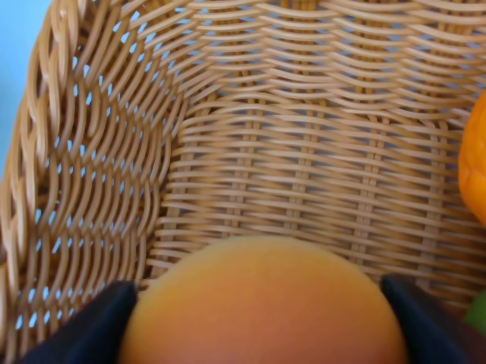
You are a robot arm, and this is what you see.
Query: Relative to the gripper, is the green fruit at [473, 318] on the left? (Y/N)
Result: N
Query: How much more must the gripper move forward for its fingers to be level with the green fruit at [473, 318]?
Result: Still 4.3 cm.
